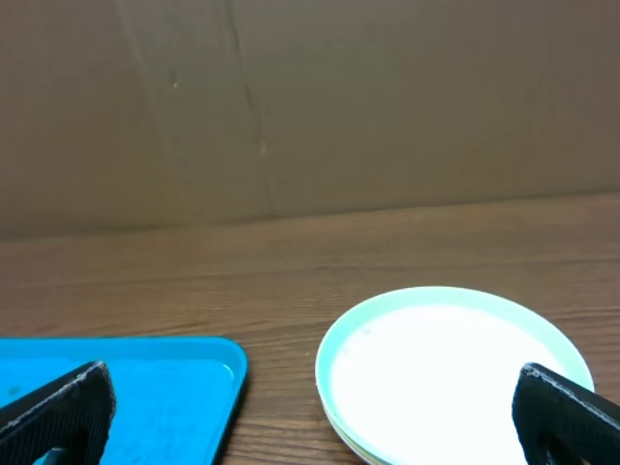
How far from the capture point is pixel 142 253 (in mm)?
618

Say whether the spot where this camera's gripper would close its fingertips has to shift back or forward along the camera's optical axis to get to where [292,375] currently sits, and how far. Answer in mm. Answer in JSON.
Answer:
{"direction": "forward", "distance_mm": 255}

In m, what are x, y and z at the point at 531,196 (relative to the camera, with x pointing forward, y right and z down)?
(0.571, 0.304, -0.049)

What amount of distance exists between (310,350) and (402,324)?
0.084m

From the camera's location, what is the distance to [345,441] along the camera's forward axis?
26.3cm

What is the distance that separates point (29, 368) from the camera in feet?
1.337

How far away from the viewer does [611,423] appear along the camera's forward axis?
0.065 metres

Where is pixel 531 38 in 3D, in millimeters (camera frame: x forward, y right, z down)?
(474, 254, -223)

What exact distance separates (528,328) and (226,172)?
0.454 m

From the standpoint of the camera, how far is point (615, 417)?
66 mm

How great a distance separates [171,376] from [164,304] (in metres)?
0.133

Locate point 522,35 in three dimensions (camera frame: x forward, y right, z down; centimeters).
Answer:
(47.4, 24.4, -22.6)

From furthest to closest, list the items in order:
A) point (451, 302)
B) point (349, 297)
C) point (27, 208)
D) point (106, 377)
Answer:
point (27, 208) → point (349, 297) → point (451, 302) → point (106, 377)

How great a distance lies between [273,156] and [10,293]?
406 mm

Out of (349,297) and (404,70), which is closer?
(349,297)

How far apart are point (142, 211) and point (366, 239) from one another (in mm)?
378

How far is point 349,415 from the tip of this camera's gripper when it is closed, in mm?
218

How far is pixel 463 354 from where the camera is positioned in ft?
1.079

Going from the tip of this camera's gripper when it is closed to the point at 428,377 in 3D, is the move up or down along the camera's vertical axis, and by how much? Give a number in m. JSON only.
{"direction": "down", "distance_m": 0.075}

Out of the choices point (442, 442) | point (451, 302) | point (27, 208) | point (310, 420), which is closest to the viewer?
point (442, 442)

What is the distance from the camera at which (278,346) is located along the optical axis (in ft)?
1.263

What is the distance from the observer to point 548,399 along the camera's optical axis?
0.081 m

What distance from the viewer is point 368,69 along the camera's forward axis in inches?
20.56

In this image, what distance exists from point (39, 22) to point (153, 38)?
0.162 meters

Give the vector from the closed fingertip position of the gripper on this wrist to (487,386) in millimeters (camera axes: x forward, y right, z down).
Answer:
(205, 128, 77)

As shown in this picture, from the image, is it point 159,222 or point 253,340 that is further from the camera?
point 159,222

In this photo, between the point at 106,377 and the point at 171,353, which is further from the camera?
the point at 171,353
